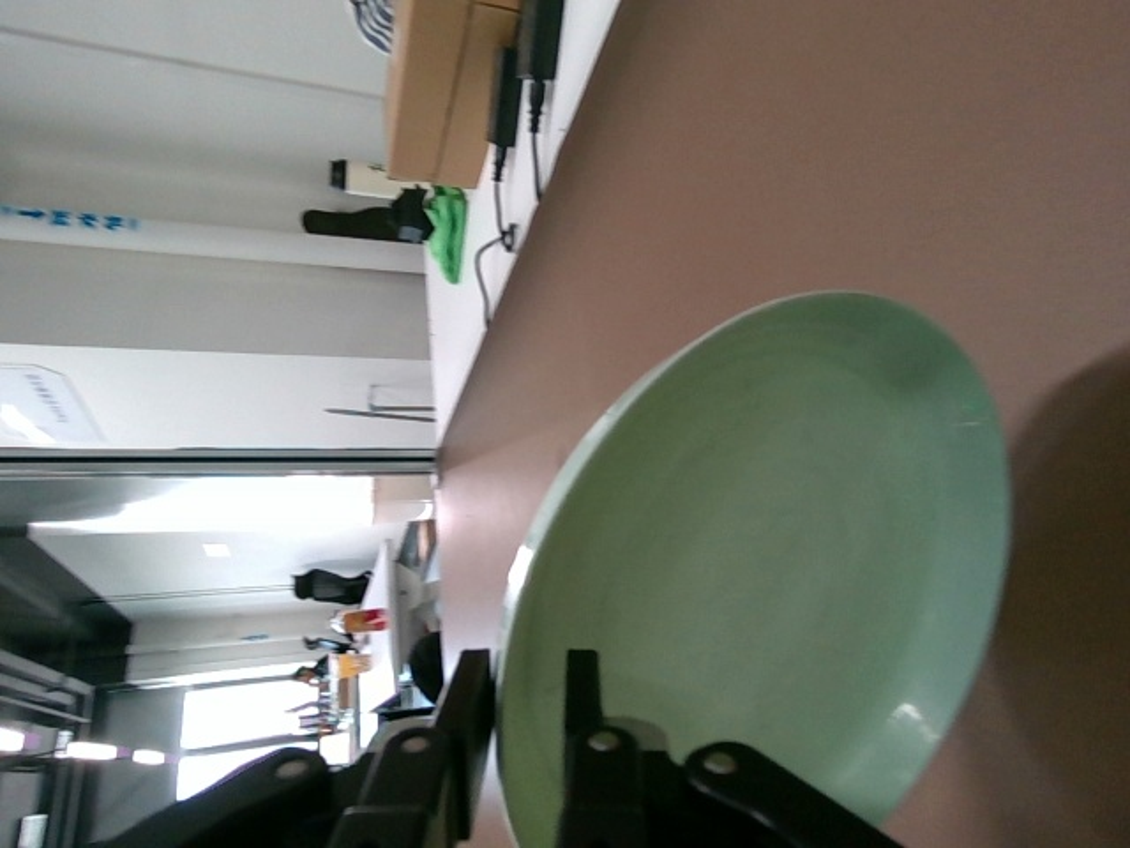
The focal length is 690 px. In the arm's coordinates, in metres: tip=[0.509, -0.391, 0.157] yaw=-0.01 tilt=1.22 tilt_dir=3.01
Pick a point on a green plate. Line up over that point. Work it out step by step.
Green plate: at (770, 537)
Going straight down, the gripper lands at: (929, 631)
Error right in the image ≈ -0.004 m
Error up in the image ≈ 0.031 m
Image right, in the arm's axes = (cos(yaw), sin(yaw)) = (cos(-0.01), sin(-0.01)) = (1.000, -0.010)
Image up, in the arm's axes = (-sin(yaw), cos(yaw)) = (0.010, 1.000)
Move = error right * image right + error up * image up = -0.004 * (1.000, -0.010) + 0.031 * (0.010, 1.000) = (-0.004, 0.031) m
Target = tip + move = (0.509, -0.391) + (-0.004, 0.031) = (0.505, -0.360) m
Length of the move = sqrt((-0.004)^2 + 0.031^2) = 0.031 m
Lined up already (within 0.02 m)? 0.031 >= 0.02, so no
